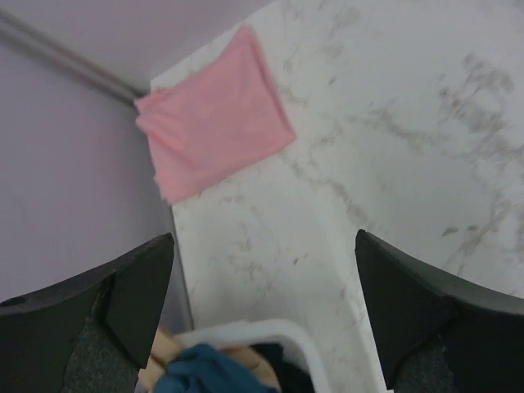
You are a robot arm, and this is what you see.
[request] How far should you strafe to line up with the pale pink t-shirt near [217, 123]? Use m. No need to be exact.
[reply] From here, 0.07 m left.
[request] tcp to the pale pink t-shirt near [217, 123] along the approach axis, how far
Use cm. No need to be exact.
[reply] Close to 29 cm.
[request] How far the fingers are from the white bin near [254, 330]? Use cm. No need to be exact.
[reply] Something like 18 cm.
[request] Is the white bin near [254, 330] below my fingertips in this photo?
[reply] Yes.
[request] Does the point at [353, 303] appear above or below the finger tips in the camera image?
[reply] In the camera image, the point at [353, 303] is below the finger tips.
